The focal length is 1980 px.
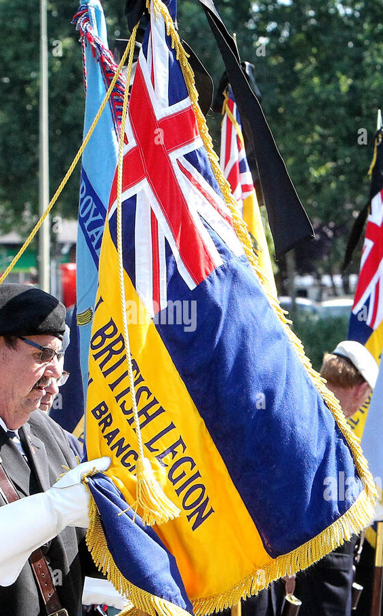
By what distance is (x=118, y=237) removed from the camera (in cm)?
522

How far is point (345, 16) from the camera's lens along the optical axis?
39.2 m

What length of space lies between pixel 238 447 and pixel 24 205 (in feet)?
132

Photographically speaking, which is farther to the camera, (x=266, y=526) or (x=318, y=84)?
(x=318, y=84)

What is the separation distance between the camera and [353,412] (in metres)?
8.66

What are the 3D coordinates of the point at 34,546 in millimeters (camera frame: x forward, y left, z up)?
(4594, 367, -555)

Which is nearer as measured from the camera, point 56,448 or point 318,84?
point 56,448

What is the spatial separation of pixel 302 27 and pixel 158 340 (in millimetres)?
36132

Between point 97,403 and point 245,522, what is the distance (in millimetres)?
503

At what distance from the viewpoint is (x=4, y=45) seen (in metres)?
42.0

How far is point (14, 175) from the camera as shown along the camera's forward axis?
43631 mm

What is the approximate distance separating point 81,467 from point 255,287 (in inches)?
38.5

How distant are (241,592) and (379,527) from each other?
3.47 m

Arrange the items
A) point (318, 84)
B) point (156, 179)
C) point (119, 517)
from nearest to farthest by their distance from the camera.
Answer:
point (119, 517) → point (156, 179) → point (318, 84)

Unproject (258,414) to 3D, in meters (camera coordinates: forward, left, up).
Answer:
(5.21, -0.18, -0.28)

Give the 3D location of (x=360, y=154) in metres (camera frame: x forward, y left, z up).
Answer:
(38.09, -3.25, 2.95)

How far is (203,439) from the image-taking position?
529cm

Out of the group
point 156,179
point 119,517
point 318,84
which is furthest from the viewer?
point 318,84

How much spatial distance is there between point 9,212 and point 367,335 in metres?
37.8

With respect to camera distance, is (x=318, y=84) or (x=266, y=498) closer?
(x=266, y=498)

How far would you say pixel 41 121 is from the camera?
36.3 metres

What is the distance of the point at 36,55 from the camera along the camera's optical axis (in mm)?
41122

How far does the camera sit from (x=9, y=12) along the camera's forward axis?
134 feet
